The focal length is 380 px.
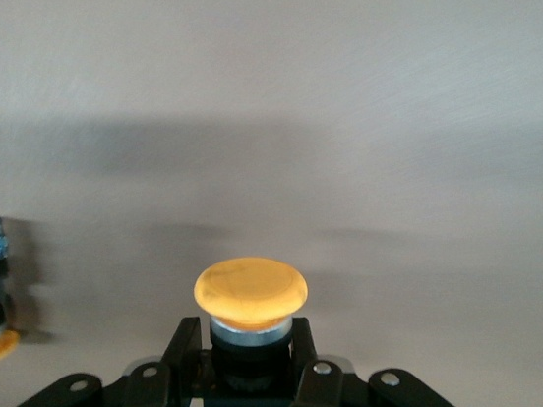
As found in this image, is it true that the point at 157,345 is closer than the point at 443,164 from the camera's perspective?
No

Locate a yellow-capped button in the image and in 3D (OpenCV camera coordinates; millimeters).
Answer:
(251, 300), at (-7, 31, 124)

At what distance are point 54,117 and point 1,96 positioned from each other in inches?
1.21

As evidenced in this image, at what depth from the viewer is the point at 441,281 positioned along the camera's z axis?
21.3cm

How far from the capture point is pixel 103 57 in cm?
19.6

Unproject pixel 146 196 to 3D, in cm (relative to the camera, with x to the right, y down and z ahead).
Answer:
(-7.0, -0.4, 21.1)

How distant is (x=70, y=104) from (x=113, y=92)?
0.03 metres

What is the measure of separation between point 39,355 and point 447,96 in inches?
11.11

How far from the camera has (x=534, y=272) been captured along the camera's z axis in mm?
209

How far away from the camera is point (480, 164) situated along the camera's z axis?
198 millimetres

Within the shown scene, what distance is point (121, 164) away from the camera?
20.8 cm

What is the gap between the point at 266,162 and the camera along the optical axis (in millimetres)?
204

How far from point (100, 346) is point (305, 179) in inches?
6.37

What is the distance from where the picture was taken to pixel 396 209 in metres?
0.21

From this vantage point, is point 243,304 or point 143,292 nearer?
point 243,304

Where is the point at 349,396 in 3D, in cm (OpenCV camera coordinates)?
(2.2, 5.5, 10.9)

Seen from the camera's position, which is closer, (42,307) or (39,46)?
(39,46)

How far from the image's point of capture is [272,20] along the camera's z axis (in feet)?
0.62
